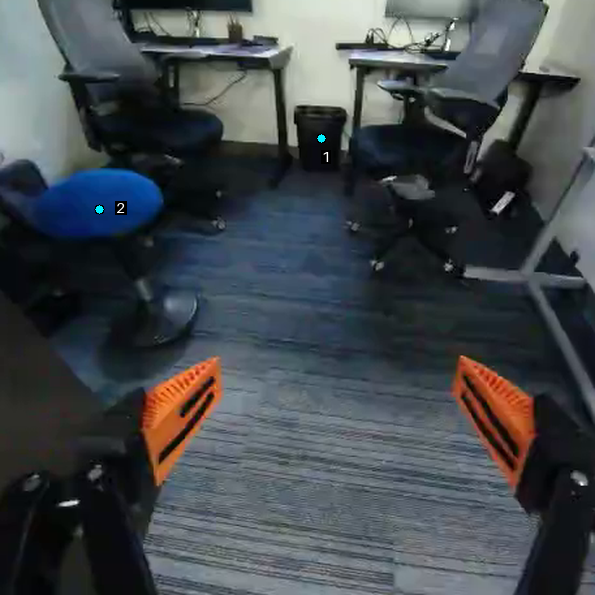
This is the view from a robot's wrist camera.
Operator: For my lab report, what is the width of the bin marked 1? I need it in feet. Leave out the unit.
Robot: 1.0
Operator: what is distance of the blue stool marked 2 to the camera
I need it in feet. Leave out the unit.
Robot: 2.7
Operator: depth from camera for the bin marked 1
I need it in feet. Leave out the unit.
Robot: 7.3
